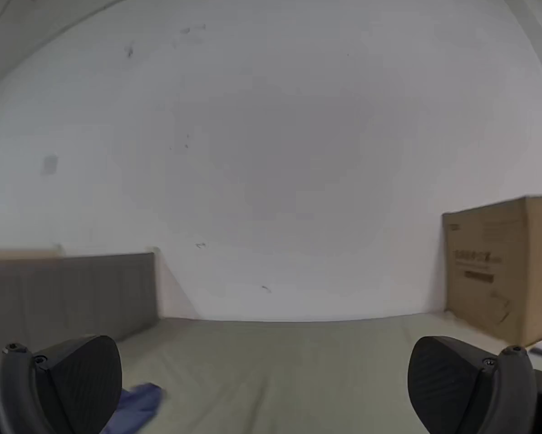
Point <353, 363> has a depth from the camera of 0.74 m.
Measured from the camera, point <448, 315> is 1.04 m away.
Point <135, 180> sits 1.40 m from the camera.
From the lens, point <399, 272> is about 1.15 m away.
